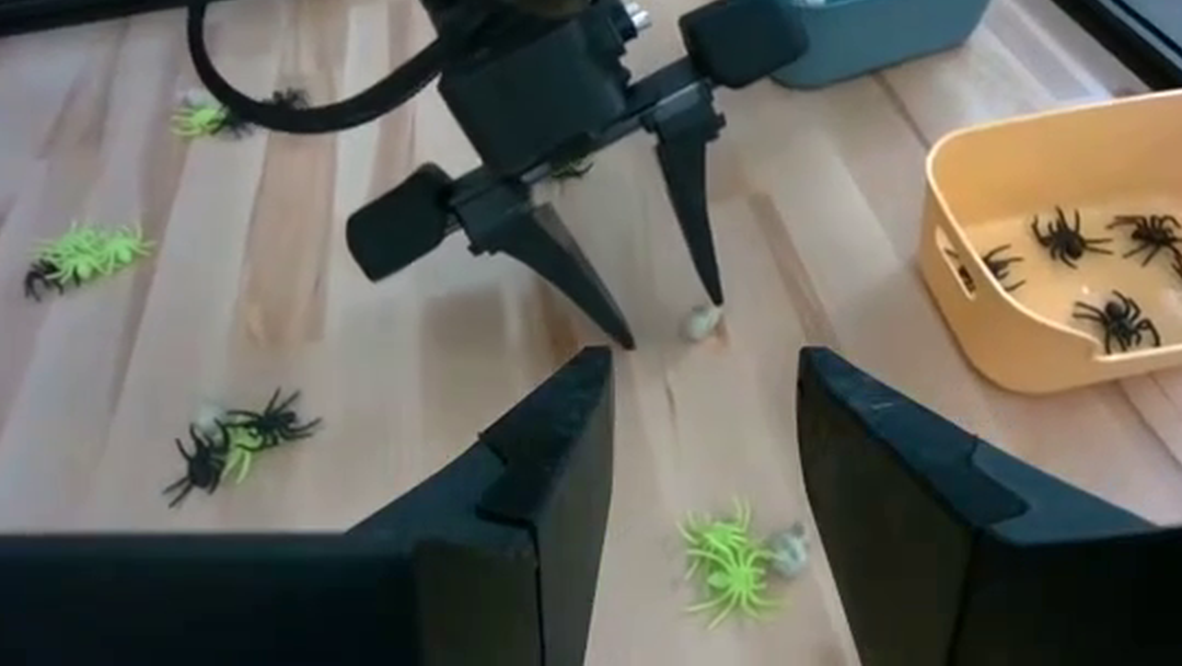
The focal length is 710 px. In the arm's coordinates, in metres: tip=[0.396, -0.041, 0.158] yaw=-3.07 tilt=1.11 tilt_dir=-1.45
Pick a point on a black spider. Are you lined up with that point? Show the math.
Black spider: pixel (1121, 318)
Going straight down, the gripper lands at: (727, 659)
Error right in the picture ≈ 0.169 m
Error up in the picture ≈ 0.120 m
Picture right, in the arm's axes = (cos(yaw), sin(yaw)) = (cos(-3.07), sin(-3.07)) = (-0.997, -0.072)
Picture up, in the arm's axes = (-sin(yaw), cos(yaw)) = (0.072, -0.997)
Move = error right · picture right + error up · picture up = 0.169 · (-0.997, -0.072) + 0.120 · (0.072, -0.997) = (-0.160, -0.132) m
Target = tip + move = (0.396, -0.041) + (-0.160, -0.132) = (0.236, -0.173) m
Length of the move = √((-0.160)² + (-0.132)²) = 0.207 m
Lined up (within 0.02 m)? 0.207 ≥ 0.02, so no
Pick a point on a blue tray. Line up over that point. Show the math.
Blue tray: pixel (916, 7)
Going straight down, the gripper lands at: (727, 659)
Error right in the picture ≈ 0.118 m
Error up in the picture ≈ 0.294 m
Picture right, in the arm's axes = (cos(yaw), sin(yaw)) = (cos(-3.07), sin(-3.07)) = (-0.997, -0.072)
Picture up, in the arm's axes = (-sin(yaw), cos(yaw)) = (0.072, -0.997)
Move = error right · picture right + error up · picture up = 0.118 · (-0.997, -0.072) + 0.294 · (0.072, -0.997) = (-0.096, -0.302) m
Target = tip + move = (0.396, -0.041) + (-0.096, -0.302) = (0.300, -0.343) m
Length of the move = √((-0.096)² + (-0.302)²) = 0.317 m
Lined up to begin with (within 0.02 m)? 0.317 ≥ 0.02, so no
